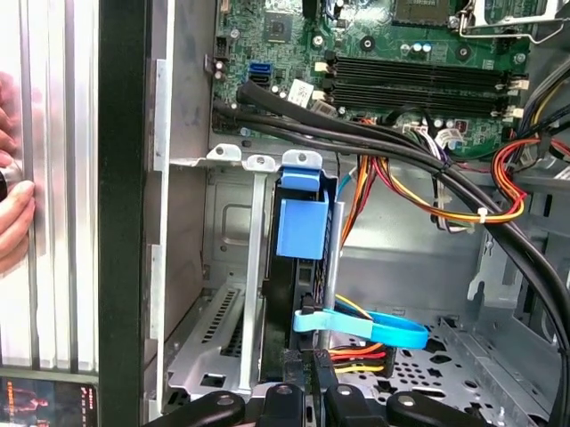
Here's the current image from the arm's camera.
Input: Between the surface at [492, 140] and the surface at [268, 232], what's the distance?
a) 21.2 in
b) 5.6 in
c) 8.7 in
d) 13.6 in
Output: c) 8.7 in
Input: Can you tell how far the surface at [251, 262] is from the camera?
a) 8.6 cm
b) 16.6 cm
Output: b) 16.6 cm
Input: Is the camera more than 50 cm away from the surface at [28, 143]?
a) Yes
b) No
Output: b) No
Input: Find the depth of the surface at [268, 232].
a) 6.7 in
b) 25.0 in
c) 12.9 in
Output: a) 6.7 in
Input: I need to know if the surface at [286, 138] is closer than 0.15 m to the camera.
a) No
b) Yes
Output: a) No
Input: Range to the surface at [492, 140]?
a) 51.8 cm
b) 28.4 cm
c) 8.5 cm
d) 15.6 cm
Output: b) 28.4 cm
